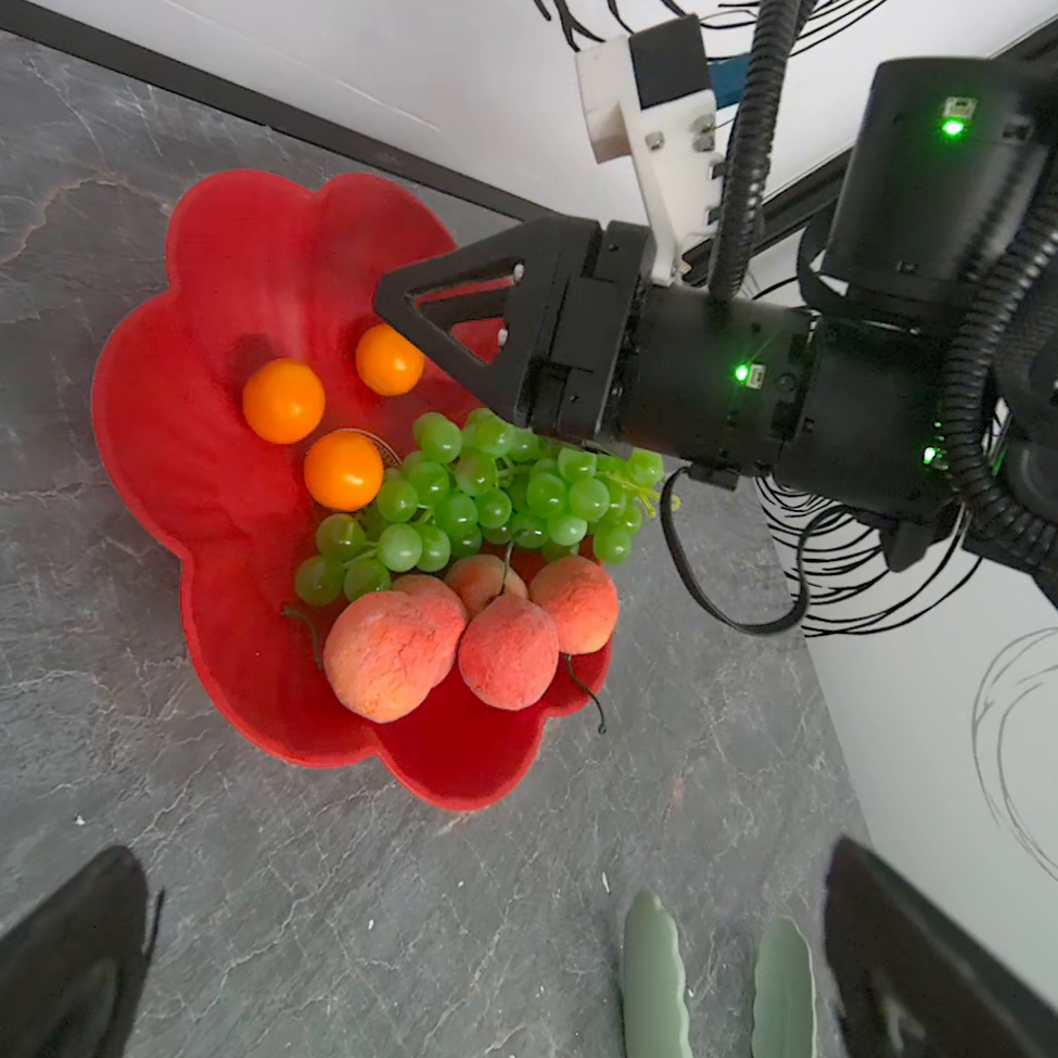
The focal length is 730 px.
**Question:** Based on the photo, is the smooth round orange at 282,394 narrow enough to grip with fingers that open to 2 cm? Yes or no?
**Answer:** No

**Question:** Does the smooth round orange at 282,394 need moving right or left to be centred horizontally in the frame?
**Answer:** Right

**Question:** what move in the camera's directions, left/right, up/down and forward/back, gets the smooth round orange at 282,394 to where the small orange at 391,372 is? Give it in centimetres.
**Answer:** 3.7 cm to the right; 1.3 cm up; 4.6 cm forward

